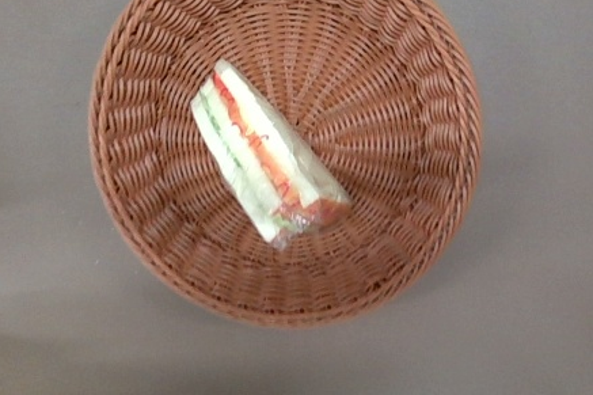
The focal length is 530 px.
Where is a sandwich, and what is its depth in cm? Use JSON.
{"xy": [263, 154], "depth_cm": 34.9}
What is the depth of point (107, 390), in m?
0.526
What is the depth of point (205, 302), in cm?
43.2
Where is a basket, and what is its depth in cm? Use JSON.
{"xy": [413, 60], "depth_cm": 39.7}
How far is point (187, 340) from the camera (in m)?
0.506
